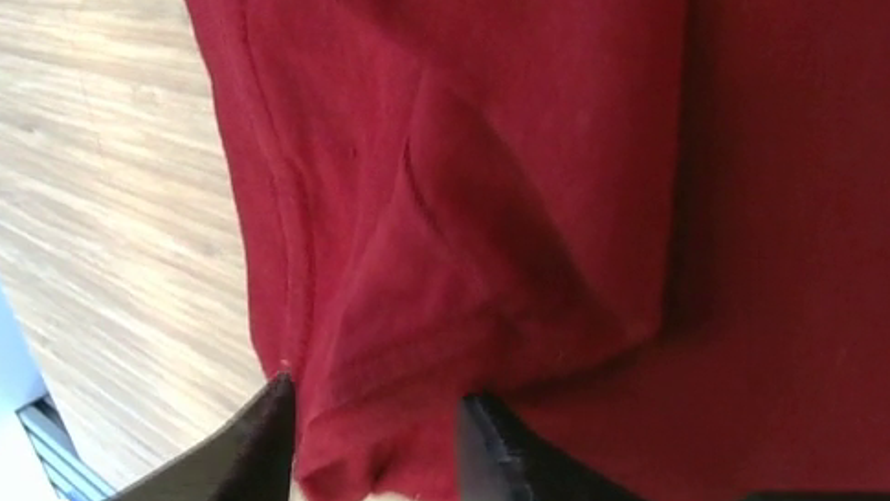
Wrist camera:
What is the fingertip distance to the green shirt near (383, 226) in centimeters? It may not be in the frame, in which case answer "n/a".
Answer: n/a
Side offset from my fingertips to the red shirt near (542, 107) in centimeters? It may not be in the frame, in which case answer "n/a".
Answer: 2.2 cm to the right
